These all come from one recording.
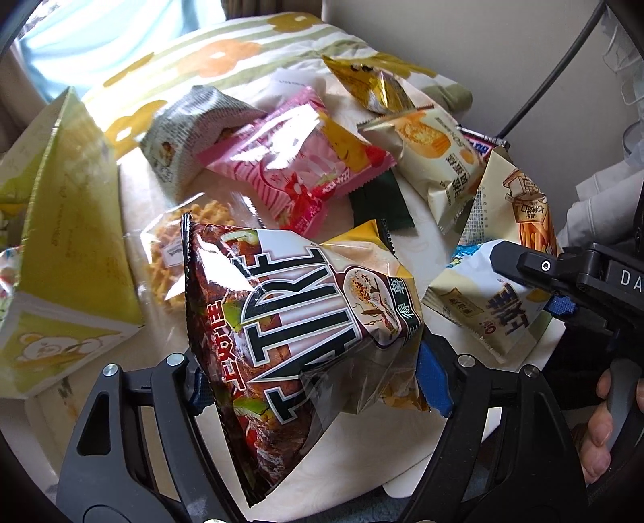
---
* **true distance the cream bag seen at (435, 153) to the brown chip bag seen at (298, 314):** 17.8 cm
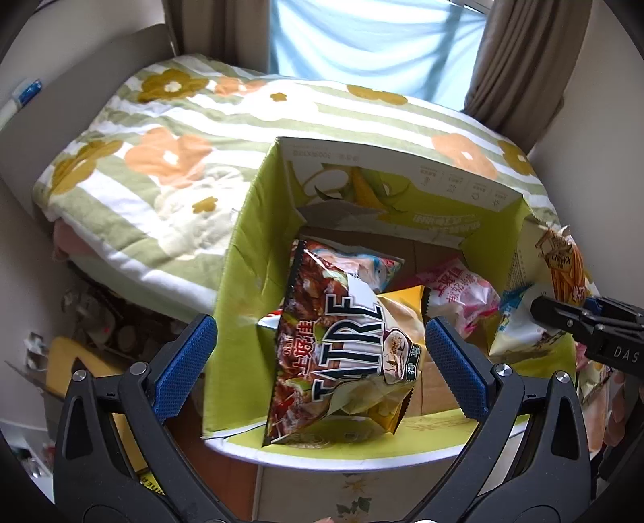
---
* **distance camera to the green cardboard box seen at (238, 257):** 14.2 cm
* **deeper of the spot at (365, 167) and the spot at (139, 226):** the spot at (139, 226)
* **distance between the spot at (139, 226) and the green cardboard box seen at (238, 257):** 43.2 cm
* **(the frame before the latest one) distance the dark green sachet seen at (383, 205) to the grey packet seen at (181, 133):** 17.7 cm
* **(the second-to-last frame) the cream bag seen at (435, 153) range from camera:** 18.0 cm
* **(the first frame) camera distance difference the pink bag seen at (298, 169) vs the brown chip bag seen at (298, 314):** 9.0 cm
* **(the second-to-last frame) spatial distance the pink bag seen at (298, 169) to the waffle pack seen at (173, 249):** 10.8 cm
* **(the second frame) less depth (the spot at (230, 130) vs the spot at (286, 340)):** the spot at (286, 340)
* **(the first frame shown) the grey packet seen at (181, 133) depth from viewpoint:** 16.0 cm
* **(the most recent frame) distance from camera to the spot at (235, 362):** 12.3 cm
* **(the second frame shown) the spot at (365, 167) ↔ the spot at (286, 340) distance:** 17.3 cm
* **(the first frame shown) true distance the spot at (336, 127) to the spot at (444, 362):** 15.8 cm
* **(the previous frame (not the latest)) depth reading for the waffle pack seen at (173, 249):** 15.9 cm
